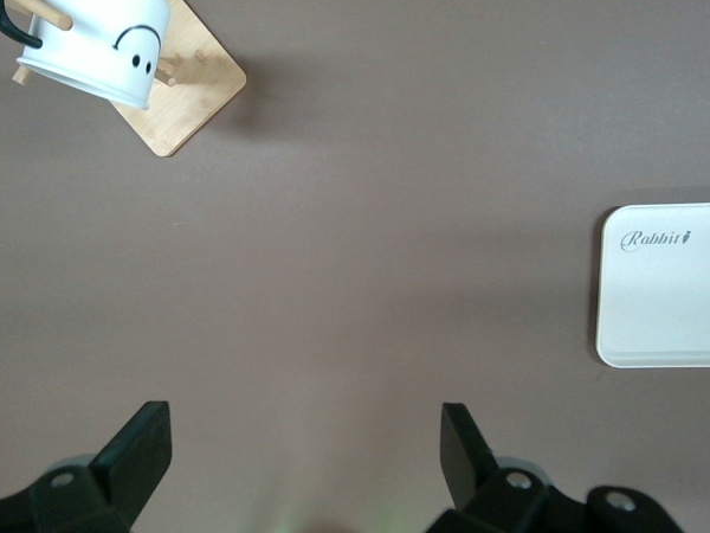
Prompt: How far off are the gripper fingertips from the cup at (107, 56)? Report lengths in centimeters.
Response: 30.0

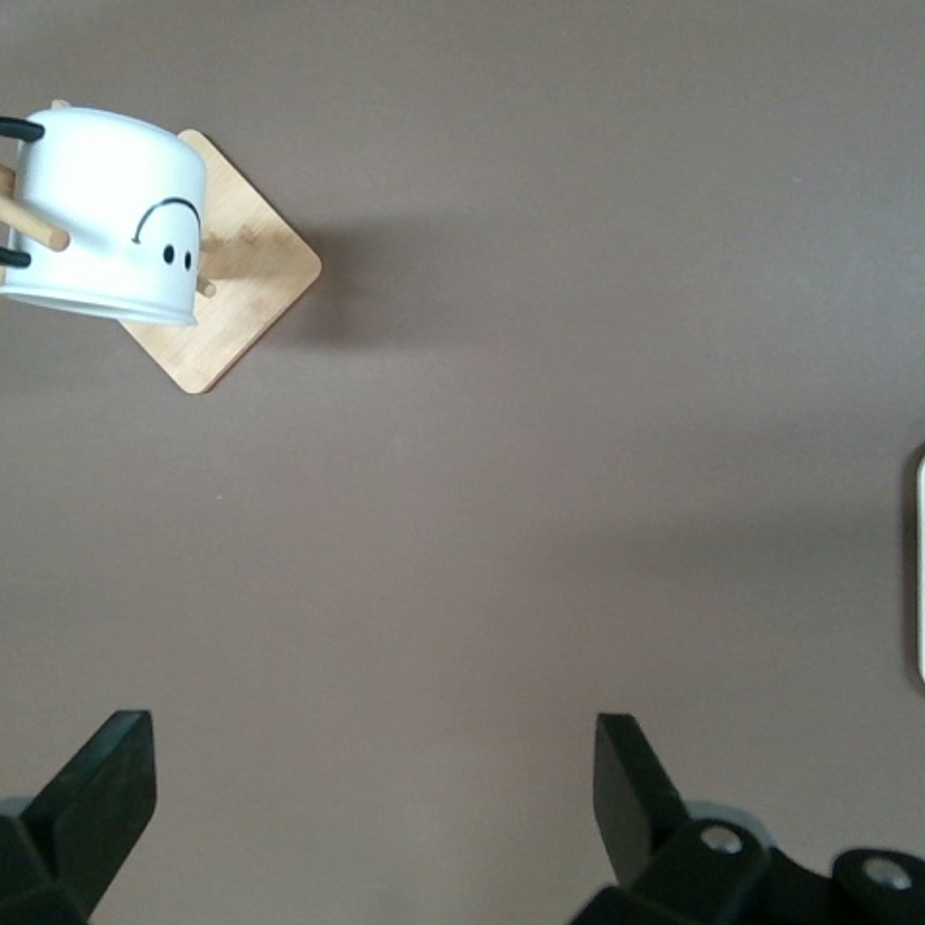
Prompt: How far off are the gripper fingertips from the cup at (110, 178)? Report lengths in centimeters.
Response: 28.9

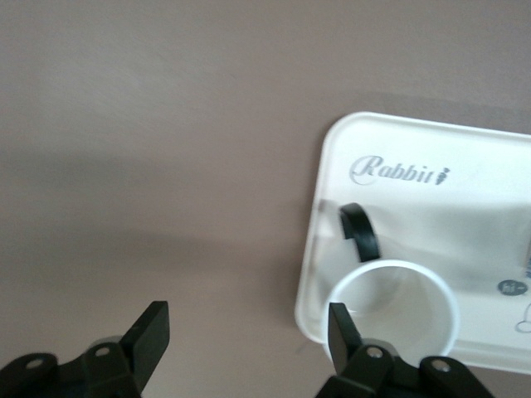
Prompt: How far off are the gripper fingertips from the tray at (443, 190)? Report lengths in centimeters.
Response: 22.6

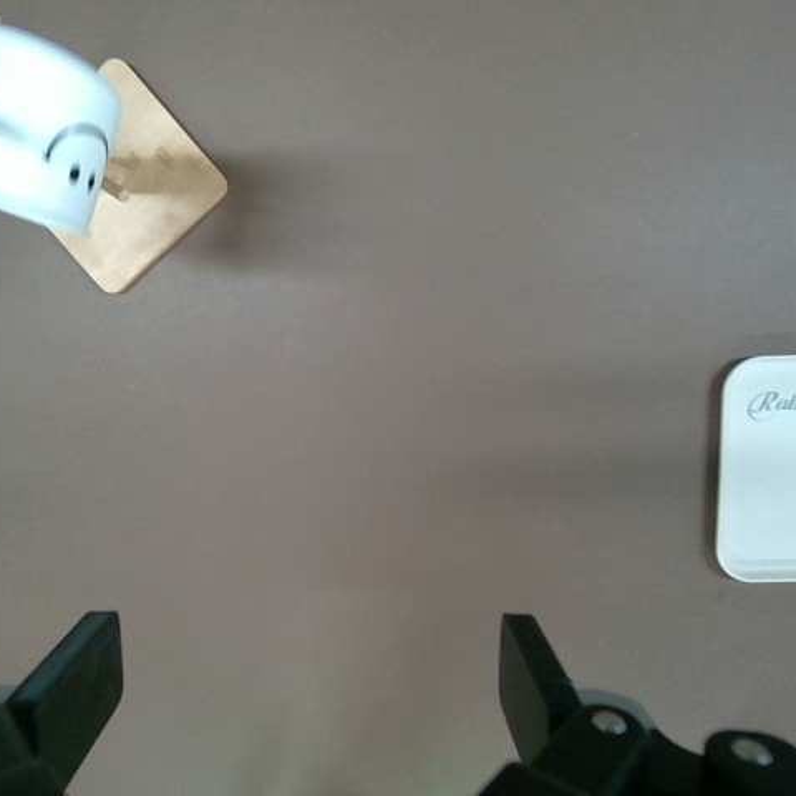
Prompt: How far off are the gripper fingertips from the cup at (50, 108)? Report lengths in centimeters.
Response: 31.0

